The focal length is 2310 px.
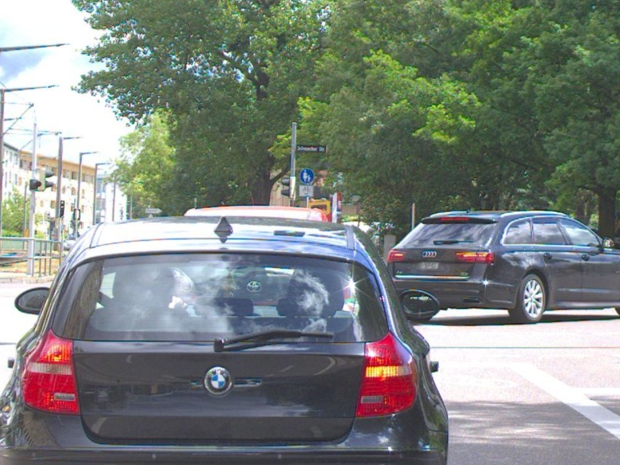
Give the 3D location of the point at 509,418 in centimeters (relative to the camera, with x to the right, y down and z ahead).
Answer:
(138, 128, 1609)

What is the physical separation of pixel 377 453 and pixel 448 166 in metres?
58.4

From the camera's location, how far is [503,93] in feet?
198

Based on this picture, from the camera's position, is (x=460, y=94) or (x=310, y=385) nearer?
(x=310, y=385)

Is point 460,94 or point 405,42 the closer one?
point 460,94

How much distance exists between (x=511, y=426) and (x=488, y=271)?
1319 centimetres

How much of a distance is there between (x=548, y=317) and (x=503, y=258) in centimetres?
101

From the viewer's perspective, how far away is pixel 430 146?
6345cm

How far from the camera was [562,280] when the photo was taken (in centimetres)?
2945

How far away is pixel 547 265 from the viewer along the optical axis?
2928 centimetres

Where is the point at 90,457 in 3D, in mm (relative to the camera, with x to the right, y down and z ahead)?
(-740, 753, 7812)

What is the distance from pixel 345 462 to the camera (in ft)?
25.9

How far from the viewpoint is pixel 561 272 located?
96.5 ft

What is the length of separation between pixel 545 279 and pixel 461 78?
31671 mm

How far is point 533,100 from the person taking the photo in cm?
5866

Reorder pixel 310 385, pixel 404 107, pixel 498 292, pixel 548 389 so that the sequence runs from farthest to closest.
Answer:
pixel 404 107 > pixel 498 292 > pixel 548 389 > pixel 310 385

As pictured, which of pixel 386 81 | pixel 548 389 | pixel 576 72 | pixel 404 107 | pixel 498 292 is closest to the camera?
pixel 548 389

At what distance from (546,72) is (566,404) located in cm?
4148

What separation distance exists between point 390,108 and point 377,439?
56.9m

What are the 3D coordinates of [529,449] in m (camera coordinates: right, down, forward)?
(1.35, 1.32, 14.17)

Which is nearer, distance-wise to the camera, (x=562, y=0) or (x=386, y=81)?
(x=562, y=0)

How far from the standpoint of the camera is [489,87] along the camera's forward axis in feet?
197

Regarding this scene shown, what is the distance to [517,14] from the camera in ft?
201
